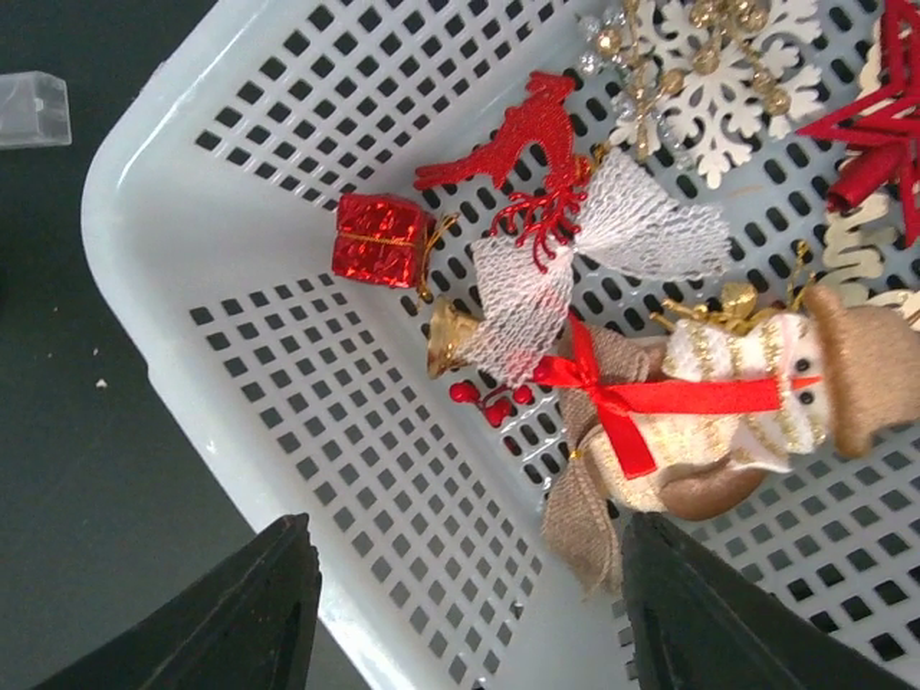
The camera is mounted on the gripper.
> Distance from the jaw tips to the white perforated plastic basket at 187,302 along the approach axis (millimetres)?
Around 98 mm forward.
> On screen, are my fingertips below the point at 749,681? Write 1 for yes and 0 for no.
0.
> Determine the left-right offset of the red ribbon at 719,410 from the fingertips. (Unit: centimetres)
Roughly 9.2 cm to the right for the red ribbon at 719,410.
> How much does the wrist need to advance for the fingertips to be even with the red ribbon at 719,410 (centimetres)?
That'd be 10.4 cm.
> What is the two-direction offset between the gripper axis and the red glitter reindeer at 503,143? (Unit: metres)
To line the gripper up with the red glitter reindeer at 503,143 in its own frame, it should move 0.014 m to the right and 0.046 m up.
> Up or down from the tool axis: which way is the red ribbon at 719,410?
In the gripper's frame, the vertical direction toward the red ribbon at 719,410 is down.
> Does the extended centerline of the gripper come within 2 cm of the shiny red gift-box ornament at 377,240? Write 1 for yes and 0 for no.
0
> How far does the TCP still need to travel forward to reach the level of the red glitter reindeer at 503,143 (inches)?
The red glitter reindeer at 503,143: 6.8 in.
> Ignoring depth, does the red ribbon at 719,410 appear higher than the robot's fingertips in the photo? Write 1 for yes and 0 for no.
1.
